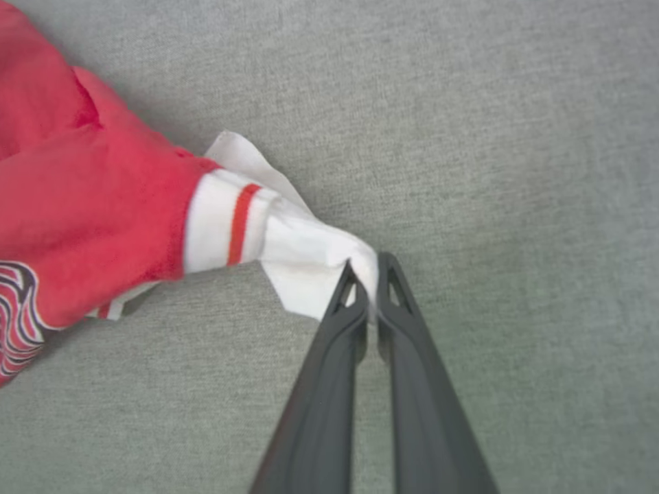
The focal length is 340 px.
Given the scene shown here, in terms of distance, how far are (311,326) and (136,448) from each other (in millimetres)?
101

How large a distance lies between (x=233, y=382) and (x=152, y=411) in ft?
0.140

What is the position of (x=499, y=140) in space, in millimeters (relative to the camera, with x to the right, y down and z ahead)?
(62, -39, 117)

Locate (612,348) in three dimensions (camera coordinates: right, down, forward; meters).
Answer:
(0.095, 0.034, 0.101)

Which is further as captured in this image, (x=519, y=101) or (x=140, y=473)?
(x=140, y=473)

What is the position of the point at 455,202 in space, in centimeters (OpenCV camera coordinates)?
(4.6, -1.7, 11.9)

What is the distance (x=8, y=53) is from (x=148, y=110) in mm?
74

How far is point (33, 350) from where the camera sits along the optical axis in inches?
6.23

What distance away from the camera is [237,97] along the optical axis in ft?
0.490

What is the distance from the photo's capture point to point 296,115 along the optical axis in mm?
140

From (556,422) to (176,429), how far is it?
15.0 centimetres

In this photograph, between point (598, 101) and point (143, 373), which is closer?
point (598, 101)

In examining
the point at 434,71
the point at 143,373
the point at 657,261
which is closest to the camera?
the point at 657,261

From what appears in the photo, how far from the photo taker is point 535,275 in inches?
4.30

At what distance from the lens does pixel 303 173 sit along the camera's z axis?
0.136m

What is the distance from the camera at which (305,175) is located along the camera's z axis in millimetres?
136

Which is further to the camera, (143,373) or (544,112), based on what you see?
(143,373)

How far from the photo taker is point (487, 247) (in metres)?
0.114

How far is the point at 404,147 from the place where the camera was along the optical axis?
0.412 feet

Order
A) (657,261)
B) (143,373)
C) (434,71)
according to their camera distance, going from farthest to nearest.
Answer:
(143,373) > (434,71) > (657,261)

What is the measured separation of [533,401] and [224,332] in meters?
0.119

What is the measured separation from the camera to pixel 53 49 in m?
0.173

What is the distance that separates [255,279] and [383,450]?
8.1 centimetres
